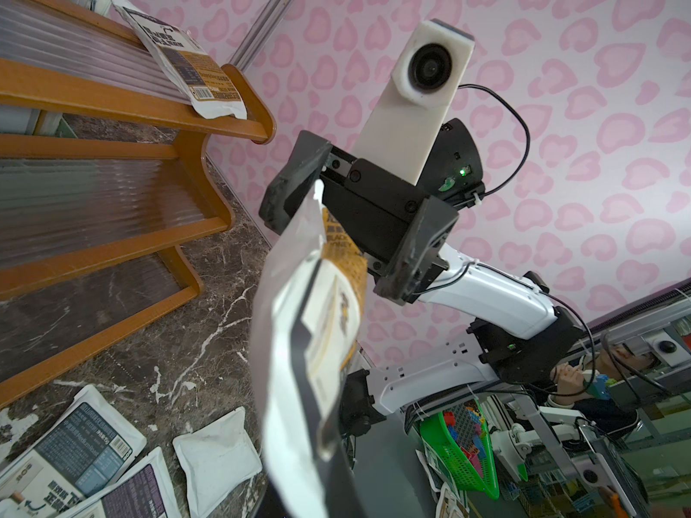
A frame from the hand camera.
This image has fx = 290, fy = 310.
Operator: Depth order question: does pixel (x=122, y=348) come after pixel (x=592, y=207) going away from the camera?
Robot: No
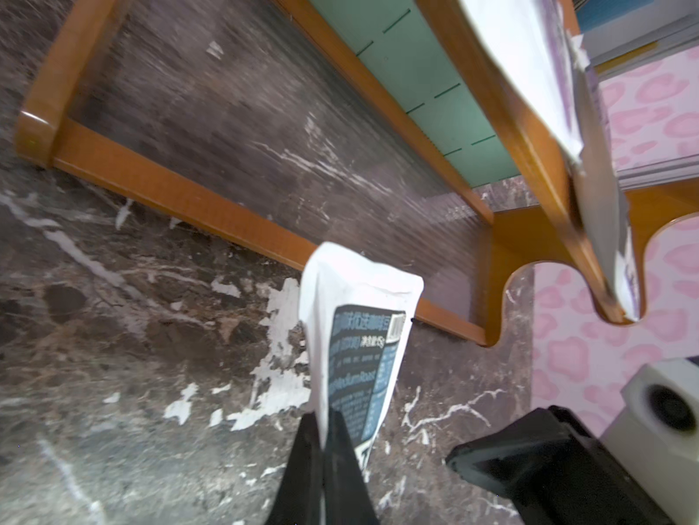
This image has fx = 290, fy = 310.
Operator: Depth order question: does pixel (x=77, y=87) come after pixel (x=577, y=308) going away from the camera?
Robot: No
